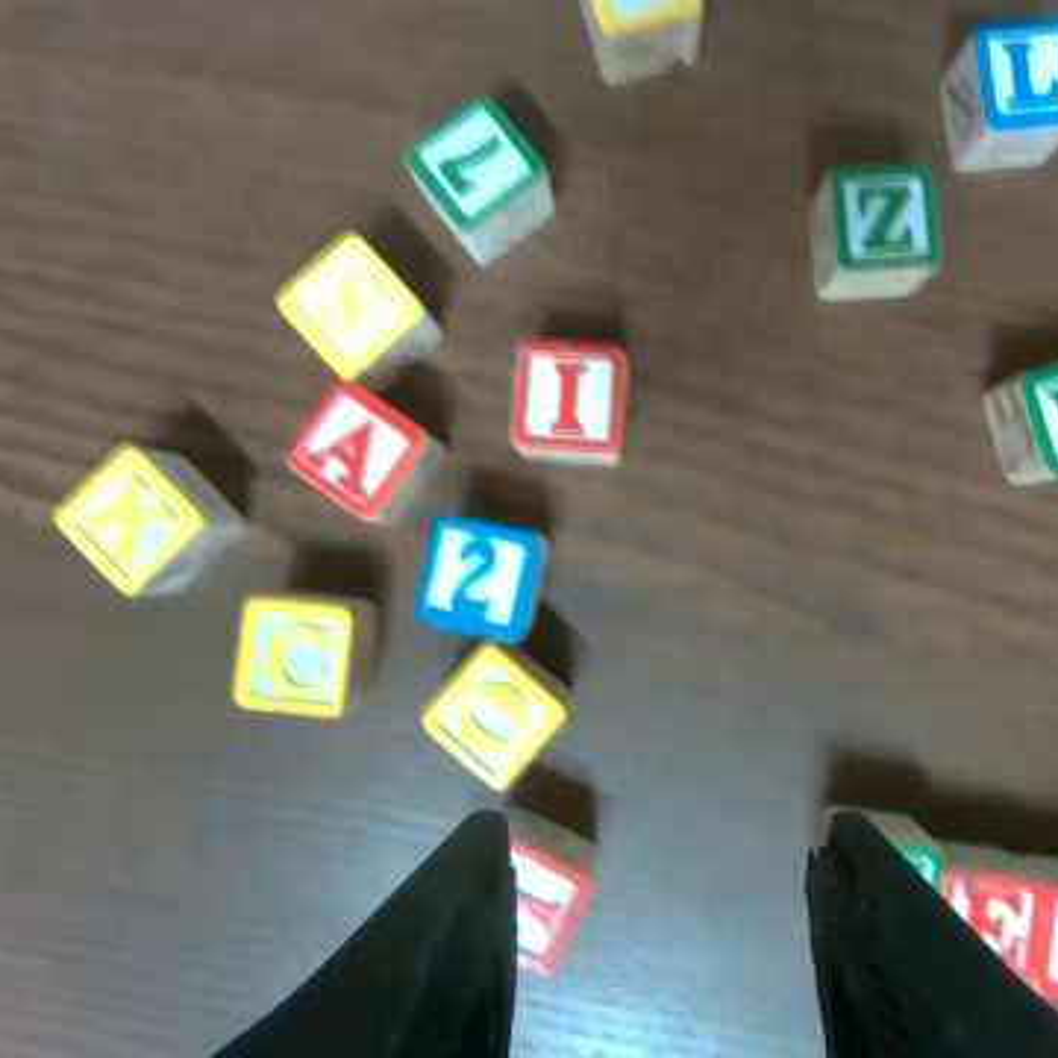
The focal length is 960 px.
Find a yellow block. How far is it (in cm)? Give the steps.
Location: (351, 310)
Edges: (309, 261), (389, 348)
Span in pixels = √((389 − 309)² + (348 − 261)²) = 118 px
Real span ≈ 3.3 cm
Distance from the camera = focal length × real span ÷ span in pixels = 960 × 3.3 ÷ 118 = 26.8 cm
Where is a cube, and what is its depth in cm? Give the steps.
Location: (151, 524)
Edges: (95, 468), (199, 572)
Span in pixels = √((199 − 95)² + (572 − 468)²) = 147 px
Real span ≈ 4.0 cm
Distance from the camera = focal length × real span ÷ span in pixels = 960 × 4.0 ÷ 147 = 26.1 cm
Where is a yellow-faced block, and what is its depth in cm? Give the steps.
Location: (495, 709)
Edges: (459, 757), (537, 665)
Span in pixels = √((537 − 459)² + (757 − 665)²) = 121 px
Real span ≈ 3.3 cm
Distance from the camera = focal length × real span ÷ span in pixels = 960 × 3.3 ÷ 121 = 26.2 cm
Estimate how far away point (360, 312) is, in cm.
26.3
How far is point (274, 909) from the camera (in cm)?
28.8
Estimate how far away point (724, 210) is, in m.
0.297
